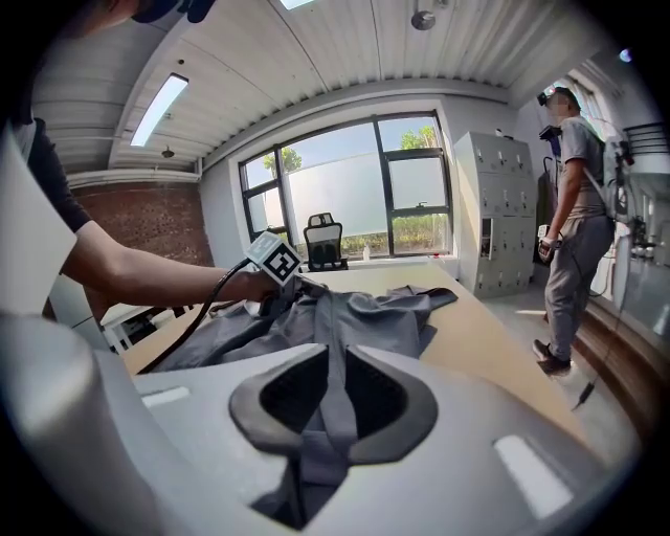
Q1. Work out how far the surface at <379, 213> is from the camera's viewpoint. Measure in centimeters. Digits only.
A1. 223.9

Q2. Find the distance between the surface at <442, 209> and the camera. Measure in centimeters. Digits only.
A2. 195.3

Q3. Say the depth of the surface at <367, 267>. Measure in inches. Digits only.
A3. 87.9

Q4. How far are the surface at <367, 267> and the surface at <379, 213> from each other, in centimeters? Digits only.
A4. 83.8

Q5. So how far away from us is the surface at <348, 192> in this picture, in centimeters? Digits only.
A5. 227.9

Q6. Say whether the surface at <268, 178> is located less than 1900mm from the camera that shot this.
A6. no

